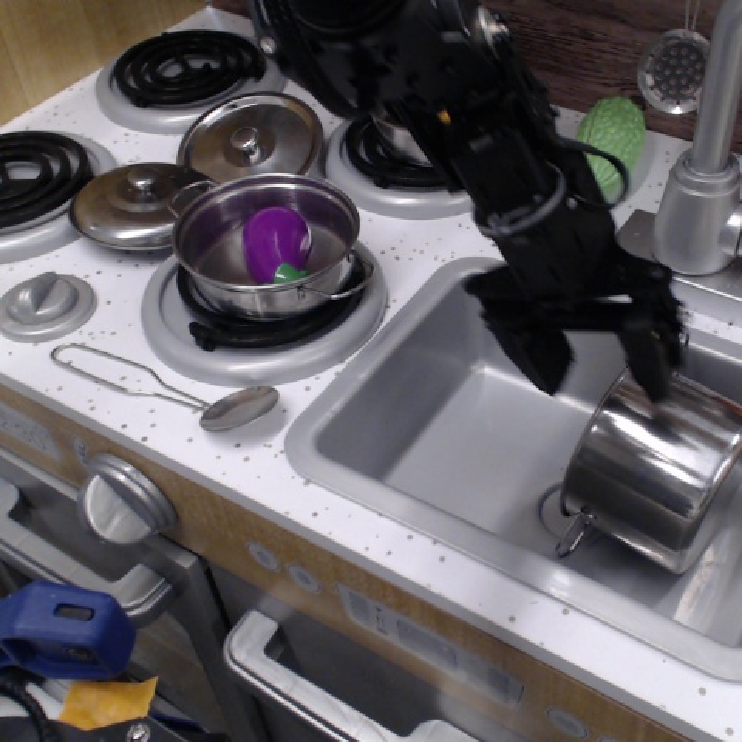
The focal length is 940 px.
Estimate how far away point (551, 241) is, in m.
0.367
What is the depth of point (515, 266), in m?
0.386
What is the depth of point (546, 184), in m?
0.357
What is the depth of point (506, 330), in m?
0.419
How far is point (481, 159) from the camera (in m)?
0.345
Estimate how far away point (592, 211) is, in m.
0.391
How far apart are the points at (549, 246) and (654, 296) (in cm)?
5.0
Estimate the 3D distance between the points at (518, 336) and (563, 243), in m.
0.062
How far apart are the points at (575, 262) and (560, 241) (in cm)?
1.4
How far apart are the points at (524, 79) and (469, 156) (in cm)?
3.5
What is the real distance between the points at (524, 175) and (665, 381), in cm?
11.3
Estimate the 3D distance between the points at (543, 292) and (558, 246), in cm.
2.8
